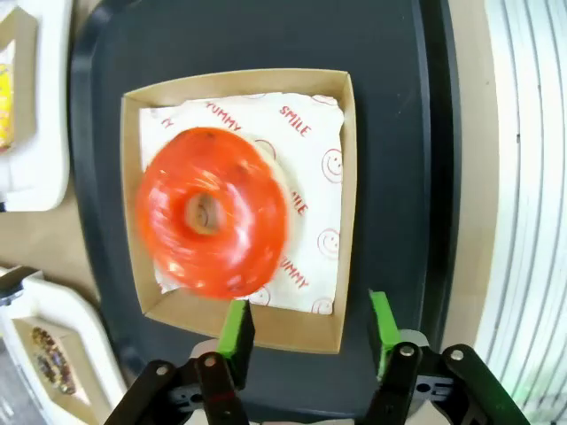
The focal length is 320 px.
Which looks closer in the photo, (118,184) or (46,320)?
(118,184)

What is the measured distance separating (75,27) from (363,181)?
276mm

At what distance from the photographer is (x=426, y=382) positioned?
9.0 cm

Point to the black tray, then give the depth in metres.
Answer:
(390, 52), 0.153 metres

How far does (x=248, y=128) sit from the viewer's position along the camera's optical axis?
17.3 cm

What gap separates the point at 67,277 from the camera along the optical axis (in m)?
0.271

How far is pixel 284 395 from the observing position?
224mm

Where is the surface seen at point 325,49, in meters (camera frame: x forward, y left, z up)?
(0.162, -0.024, 0.094)

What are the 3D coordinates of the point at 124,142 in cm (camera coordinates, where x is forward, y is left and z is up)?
(17.6, 9.7, 4.6)

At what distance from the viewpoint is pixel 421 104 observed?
155mm

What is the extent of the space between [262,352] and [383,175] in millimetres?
149

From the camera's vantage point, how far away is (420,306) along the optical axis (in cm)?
18.0

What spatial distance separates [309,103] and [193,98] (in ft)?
0.225

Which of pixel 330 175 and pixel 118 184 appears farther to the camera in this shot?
pixel 118 184

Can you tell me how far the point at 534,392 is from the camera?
0.938 feet

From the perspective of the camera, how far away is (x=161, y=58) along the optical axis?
0.189 meters

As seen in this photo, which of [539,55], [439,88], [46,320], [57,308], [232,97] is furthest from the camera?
[46,320]

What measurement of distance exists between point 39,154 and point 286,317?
10.53 inches
